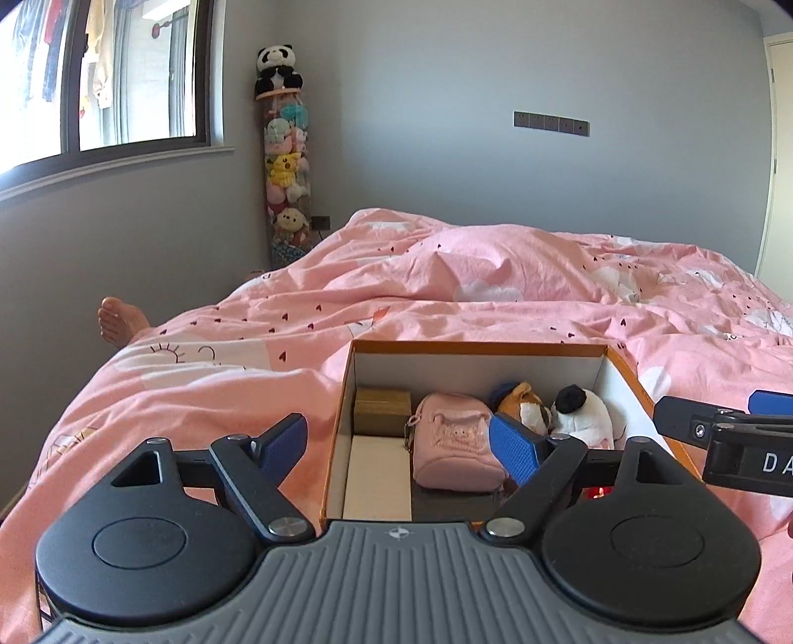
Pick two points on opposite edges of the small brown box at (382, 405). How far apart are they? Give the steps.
True span ~ 5.3 cm
Endpoints: (379, 437), (385, 387)
Span in pixels = sqrt((385 - 379)**2 + (437 - 387)**2) = 50 px
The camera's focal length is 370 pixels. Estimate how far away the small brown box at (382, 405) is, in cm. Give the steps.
Depth = focal length * true span / span in pixels = 370 * 5.3 / 50 = 39.2 cm
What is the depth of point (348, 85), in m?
1.788
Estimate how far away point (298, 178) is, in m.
1.936
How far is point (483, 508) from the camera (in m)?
0.294
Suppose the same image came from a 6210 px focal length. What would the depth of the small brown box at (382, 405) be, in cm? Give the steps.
Depth = focal length * true span / span in pixels = 6210 * 5.3 / 50 = 658.3 cm
